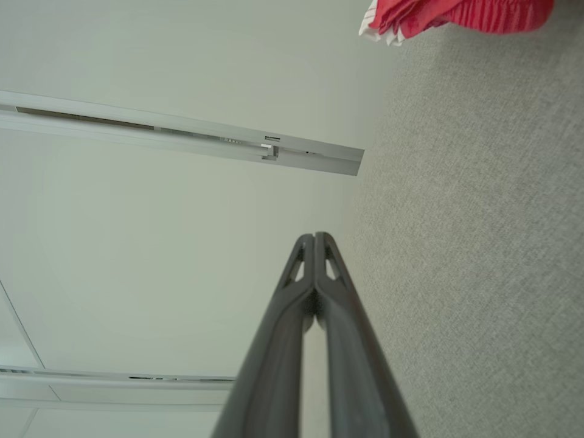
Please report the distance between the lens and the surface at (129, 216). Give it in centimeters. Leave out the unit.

82

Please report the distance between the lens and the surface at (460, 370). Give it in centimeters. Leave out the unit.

18

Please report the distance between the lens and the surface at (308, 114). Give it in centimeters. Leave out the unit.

68

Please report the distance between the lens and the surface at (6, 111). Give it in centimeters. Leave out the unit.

64

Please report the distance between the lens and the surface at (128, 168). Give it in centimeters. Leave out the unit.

74

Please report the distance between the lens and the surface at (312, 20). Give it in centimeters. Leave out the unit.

58

